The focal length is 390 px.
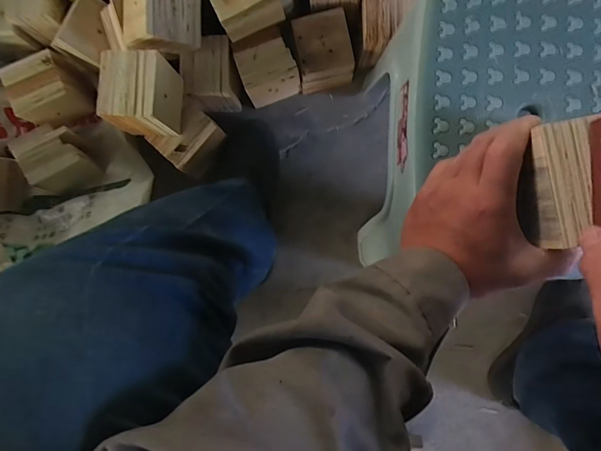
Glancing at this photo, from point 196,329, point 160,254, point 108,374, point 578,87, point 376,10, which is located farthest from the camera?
point 376,10

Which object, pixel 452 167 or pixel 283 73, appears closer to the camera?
pixel 452 167

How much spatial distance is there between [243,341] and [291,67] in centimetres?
48.3

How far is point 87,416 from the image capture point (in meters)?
0.19

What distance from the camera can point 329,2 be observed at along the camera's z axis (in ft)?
2.08

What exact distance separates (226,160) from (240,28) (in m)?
0.21

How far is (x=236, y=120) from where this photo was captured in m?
0.70

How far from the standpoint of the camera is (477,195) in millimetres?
307

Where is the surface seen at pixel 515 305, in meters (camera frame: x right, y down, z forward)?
(0.368, 0.137, 0.670)

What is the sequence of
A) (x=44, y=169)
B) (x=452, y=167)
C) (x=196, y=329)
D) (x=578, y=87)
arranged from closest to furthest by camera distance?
(x=196, y=329) → (x=452, y=167) → (x=578, y=87) → (x=44, y=169)

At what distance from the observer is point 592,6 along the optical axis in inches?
14.87

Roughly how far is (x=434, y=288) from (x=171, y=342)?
0.638ft

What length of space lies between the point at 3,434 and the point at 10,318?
0.05 metres

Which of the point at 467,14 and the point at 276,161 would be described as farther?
the point at 276,161

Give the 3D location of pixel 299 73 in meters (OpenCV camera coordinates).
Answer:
(-0.001, -0.244, 0.634)

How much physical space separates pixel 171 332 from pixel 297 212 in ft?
1.56

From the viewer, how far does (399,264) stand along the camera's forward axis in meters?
0.32

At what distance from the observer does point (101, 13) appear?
65.3 cm

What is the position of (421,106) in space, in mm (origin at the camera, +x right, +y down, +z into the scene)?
(119, -118, 389)

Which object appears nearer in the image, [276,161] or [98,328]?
[98,328]

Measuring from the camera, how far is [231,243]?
47.6 centimetres

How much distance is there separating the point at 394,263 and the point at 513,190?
10.6cm

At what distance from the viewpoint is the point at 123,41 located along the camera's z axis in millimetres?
612
